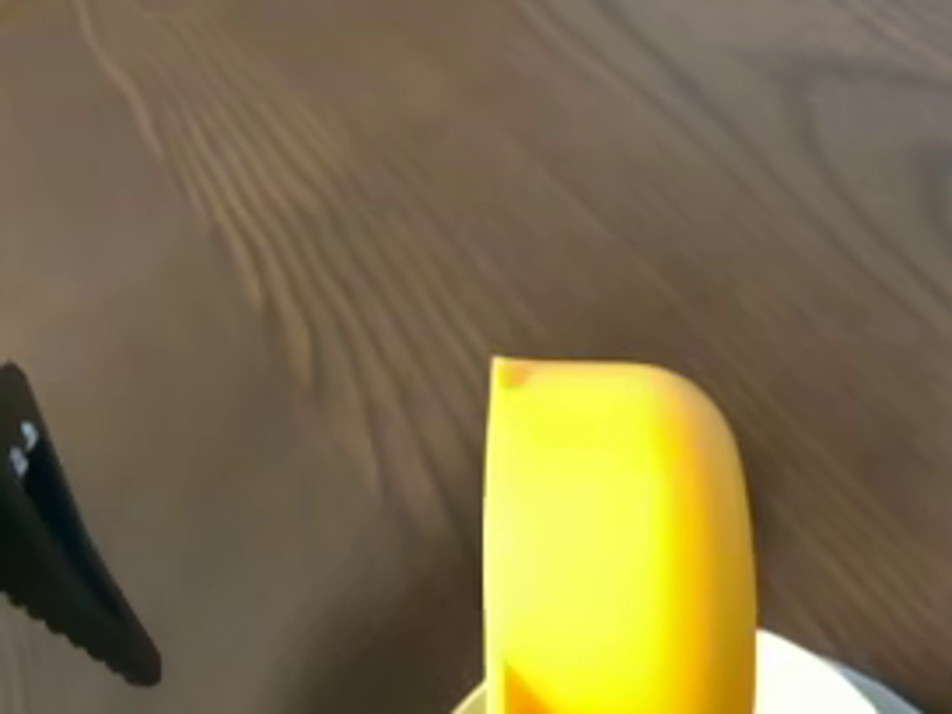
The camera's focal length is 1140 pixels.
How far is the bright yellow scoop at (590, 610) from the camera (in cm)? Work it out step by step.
Real span ~ 2.8 cm
Edge pixels: (488, 610), (754, 610)
Span in the image = 754 - 488 = 266 px
Distance = focal length * real span / span in the image = 1140 * 2.8 / 266 = 12.0 cm
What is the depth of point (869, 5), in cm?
49.8
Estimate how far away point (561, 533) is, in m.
0.116
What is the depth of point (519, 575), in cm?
11.5
